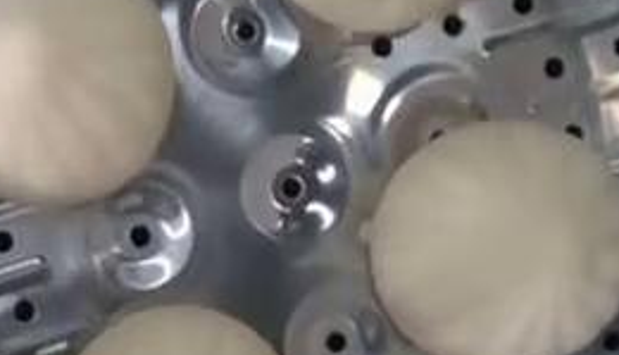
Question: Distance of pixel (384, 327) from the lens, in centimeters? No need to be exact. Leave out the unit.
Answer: 26

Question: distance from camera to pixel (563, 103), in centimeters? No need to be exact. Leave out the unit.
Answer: 27

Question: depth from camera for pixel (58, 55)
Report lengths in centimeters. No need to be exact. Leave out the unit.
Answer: 20

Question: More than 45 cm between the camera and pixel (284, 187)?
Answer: no

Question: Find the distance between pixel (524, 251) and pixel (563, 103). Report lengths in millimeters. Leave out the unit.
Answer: 67

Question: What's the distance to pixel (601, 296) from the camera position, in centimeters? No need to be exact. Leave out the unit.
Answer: 22

